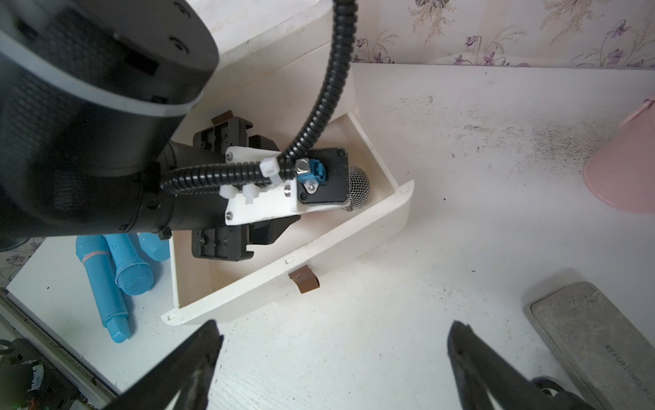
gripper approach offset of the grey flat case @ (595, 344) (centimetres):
8.3
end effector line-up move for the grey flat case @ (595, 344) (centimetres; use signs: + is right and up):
26.0, -12.8
